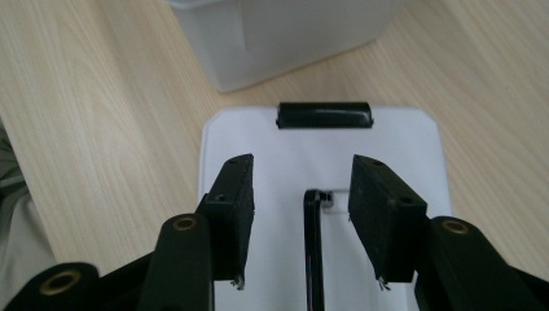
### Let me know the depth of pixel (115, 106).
229 millimetres

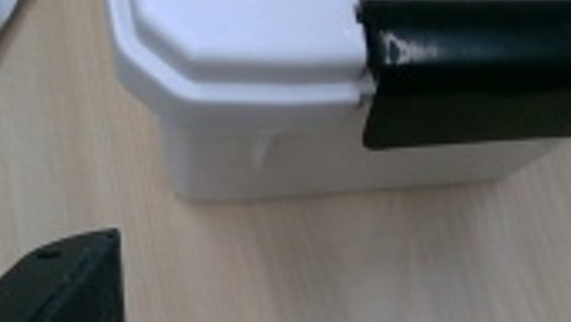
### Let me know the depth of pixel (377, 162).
264 millimetres

